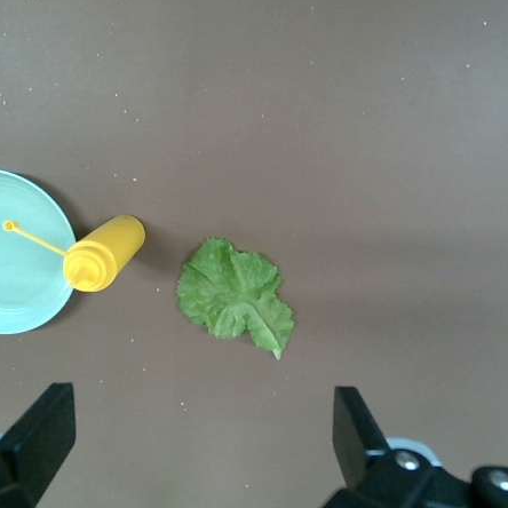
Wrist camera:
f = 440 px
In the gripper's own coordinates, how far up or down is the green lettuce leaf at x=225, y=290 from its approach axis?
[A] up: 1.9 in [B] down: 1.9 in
B
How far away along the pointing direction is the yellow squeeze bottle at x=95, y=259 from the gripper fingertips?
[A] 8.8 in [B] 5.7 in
A
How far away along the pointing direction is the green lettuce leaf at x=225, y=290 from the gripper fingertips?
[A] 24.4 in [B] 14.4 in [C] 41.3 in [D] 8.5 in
B
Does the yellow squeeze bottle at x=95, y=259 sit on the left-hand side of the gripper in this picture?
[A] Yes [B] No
A
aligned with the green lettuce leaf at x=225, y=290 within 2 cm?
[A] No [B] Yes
A
